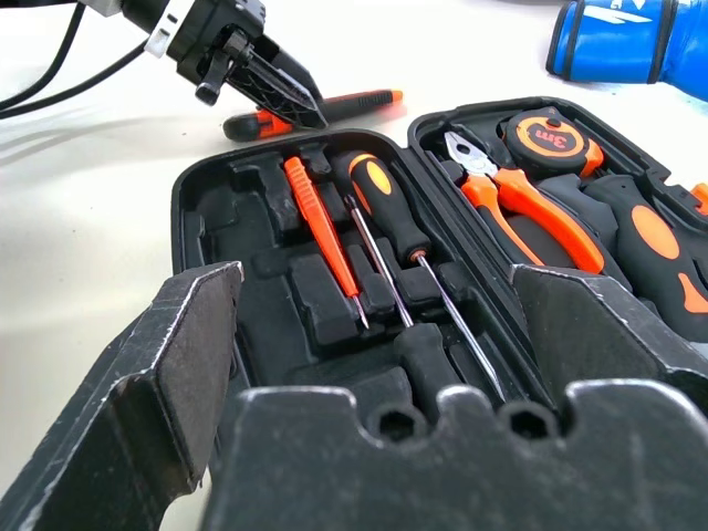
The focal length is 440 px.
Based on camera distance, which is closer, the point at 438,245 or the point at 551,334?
the point at 551,334

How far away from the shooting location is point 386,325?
0.164 m

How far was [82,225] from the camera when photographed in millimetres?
260

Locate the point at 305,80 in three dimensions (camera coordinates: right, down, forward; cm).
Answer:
(-2.5, -11.4, 26.7)

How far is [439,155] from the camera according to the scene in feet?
0.775

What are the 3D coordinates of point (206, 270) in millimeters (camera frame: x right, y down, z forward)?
(-28, 1, 87)

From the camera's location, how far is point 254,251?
0.197 metres

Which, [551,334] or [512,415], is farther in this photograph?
[551,334]

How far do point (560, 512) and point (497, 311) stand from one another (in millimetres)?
121

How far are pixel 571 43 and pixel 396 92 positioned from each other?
5.56 inches

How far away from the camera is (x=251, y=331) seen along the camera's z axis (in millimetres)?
168

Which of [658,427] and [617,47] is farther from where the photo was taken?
[617,47]

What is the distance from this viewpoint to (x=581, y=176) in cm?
22.2

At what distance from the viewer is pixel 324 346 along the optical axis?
15.6 centimetres

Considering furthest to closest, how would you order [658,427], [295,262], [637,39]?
[637,39] > [295,262] > [658,427]

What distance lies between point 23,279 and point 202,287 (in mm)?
215

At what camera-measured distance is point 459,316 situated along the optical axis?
0.160m

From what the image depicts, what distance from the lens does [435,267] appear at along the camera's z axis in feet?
0.590

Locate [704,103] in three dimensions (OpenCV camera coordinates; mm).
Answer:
(280, -128, 337)

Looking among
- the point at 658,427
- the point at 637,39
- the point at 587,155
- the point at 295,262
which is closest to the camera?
the point at 658,427

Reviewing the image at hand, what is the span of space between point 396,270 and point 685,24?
0.981 ft

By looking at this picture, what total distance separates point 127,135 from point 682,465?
1.154 feet

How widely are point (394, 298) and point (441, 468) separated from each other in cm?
11.9
